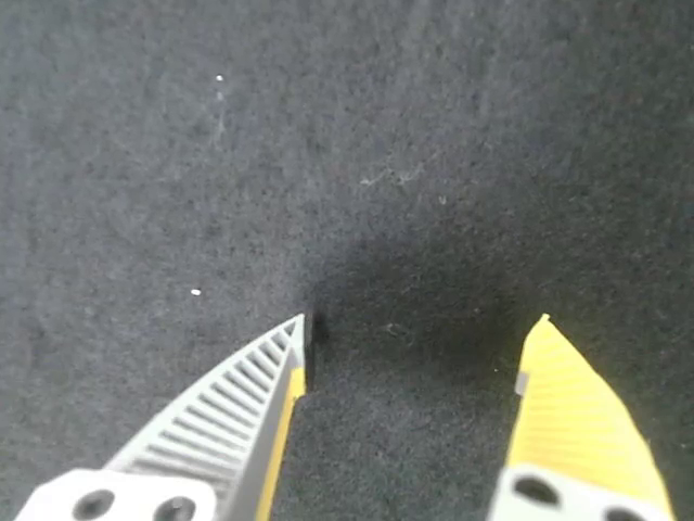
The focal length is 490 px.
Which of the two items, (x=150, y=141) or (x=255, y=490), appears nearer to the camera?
(x=255, y=490)

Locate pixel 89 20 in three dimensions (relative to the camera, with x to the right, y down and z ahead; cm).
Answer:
(-5.2, -5.0, 10.5)

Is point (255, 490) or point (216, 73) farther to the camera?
point (216, 73)

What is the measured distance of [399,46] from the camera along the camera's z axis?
10.5cm

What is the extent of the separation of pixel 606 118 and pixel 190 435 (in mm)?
106

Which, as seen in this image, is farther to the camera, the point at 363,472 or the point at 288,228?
the point at 363,472

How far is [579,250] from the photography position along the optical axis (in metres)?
0.12

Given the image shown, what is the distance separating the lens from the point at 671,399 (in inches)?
5.03

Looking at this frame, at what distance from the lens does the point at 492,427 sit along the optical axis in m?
0.13

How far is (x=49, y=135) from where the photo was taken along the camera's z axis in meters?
0.11

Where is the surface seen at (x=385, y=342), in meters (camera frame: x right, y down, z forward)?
(0.013, 0.022, 0.125)

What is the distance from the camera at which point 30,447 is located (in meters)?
0.14

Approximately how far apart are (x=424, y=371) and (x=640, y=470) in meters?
0.06

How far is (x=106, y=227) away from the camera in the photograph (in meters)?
0.12

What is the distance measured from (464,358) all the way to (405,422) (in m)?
0.02

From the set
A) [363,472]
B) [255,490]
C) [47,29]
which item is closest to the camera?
[255,490]

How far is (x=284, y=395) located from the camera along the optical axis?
103 millimetres

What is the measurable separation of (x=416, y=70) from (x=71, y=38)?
7.5 cm

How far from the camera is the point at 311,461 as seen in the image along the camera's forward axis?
13.7 centimetres

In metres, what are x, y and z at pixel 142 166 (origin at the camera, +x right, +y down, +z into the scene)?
(-0.045, -0.020, 0.114)

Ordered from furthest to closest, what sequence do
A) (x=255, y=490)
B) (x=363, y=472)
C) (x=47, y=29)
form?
(x=363, y=472), (x=47, y=29), (x=255, y=490)

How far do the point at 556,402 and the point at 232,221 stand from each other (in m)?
0.08
